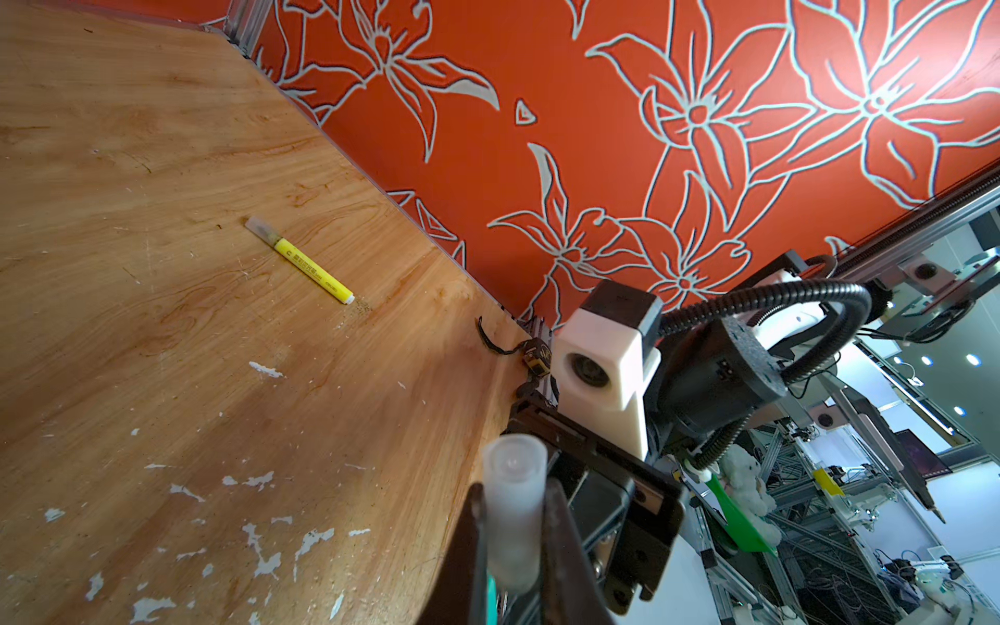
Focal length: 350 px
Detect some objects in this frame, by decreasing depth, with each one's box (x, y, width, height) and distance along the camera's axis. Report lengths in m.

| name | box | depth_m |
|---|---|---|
| white plush toy | [719, 445, 63, 102] | 1.182 |
| yellow highlighter pen | [245, 217, 110, 87] | 0.388 |

